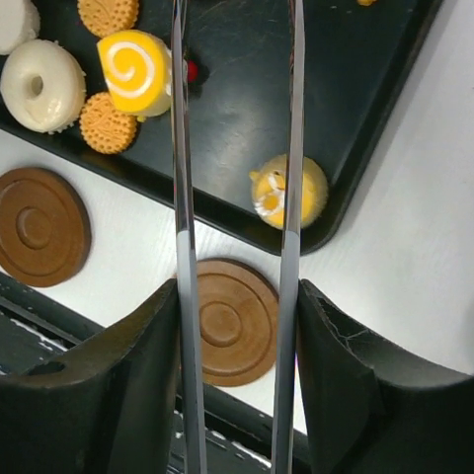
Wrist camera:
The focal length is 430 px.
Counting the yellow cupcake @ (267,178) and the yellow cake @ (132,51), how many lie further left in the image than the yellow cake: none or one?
None
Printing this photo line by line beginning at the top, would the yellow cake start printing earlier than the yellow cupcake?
Yes
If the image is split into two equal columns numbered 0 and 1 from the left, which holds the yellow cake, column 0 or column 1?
Column 0
